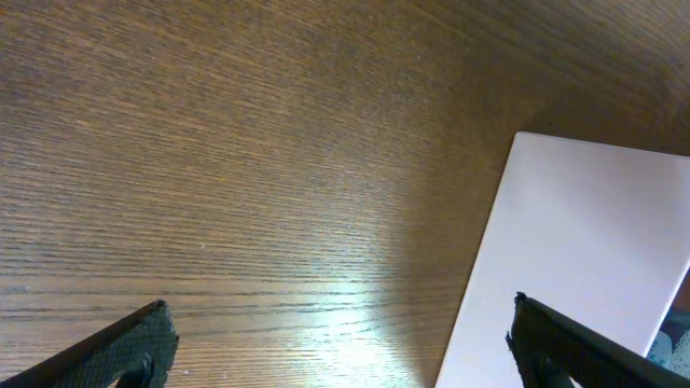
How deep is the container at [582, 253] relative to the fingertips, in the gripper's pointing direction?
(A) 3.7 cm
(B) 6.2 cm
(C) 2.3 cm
(B)
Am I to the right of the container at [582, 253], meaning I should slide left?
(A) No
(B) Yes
(A)
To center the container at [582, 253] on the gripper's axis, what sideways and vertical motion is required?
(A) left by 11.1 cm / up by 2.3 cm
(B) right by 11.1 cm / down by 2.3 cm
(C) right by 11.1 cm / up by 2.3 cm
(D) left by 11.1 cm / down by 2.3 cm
(B)
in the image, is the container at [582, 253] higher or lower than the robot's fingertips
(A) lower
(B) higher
(B)
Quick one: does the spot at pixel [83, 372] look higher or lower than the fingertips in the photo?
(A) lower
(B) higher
(A)
